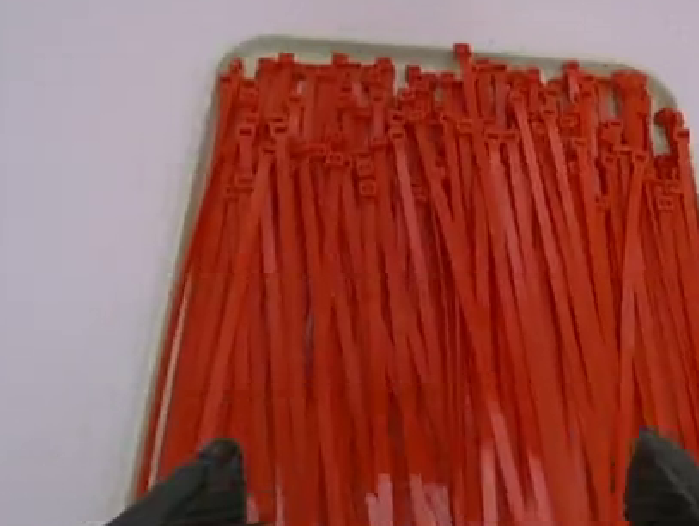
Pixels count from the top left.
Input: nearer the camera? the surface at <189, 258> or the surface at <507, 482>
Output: surface at <507, 482>
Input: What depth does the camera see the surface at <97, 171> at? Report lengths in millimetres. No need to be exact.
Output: 349
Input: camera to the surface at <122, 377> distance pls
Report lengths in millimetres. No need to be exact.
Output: 299
